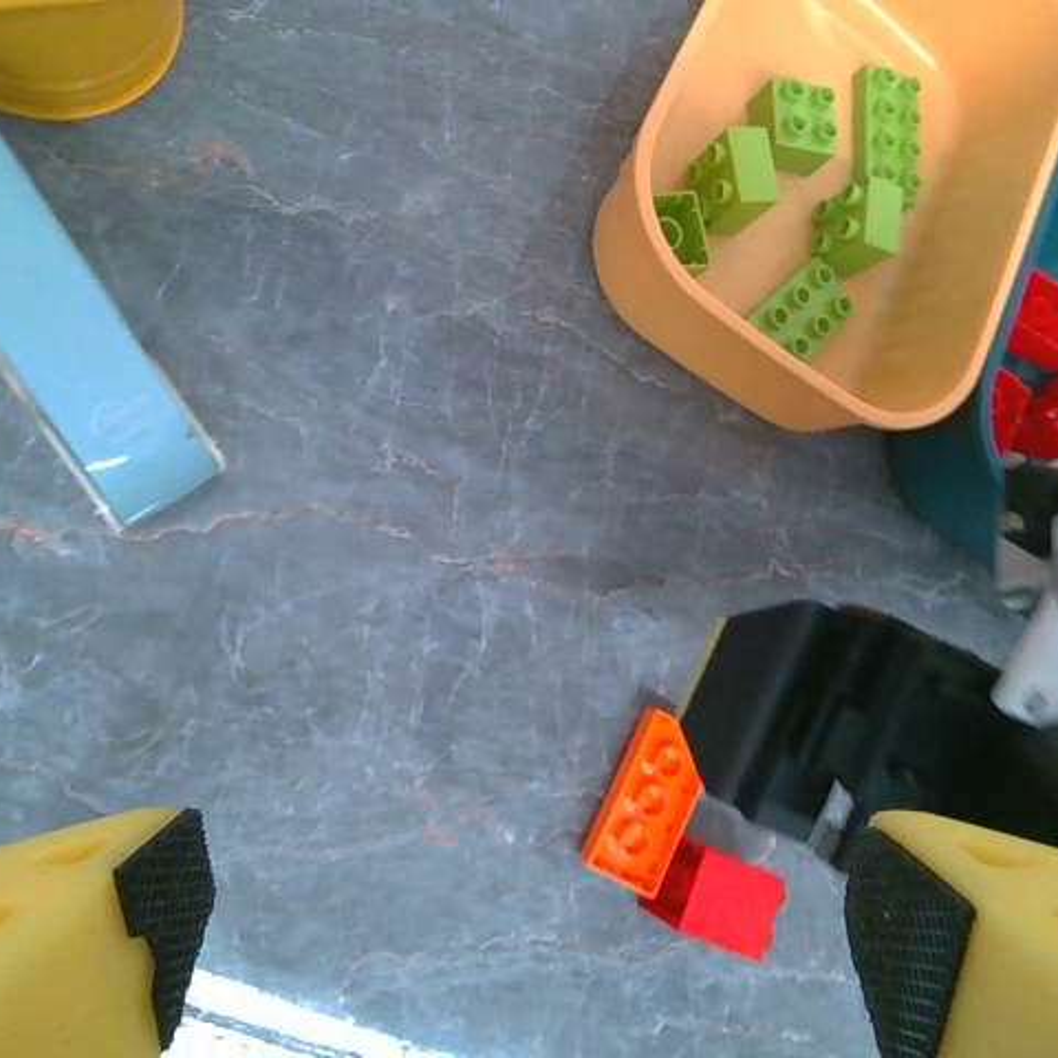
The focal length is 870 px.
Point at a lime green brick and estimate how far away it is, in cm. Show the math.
Location: (790, 109)
Edges: (793, 80), (793, 173)
Apparent size = 173 − 80 = 93 px
Physical size ≈ 3.8 cm
Depth = focal length × physical size / apparent size = 870 × 3.8 / 93 = 35.5 cm
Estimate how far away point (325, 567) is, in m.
0.309
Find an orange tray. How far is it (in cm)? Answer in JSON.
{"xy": [997, 67], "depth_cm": 40.1}
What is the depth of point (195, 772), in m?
0.288
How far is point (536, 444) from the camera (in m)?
0.341
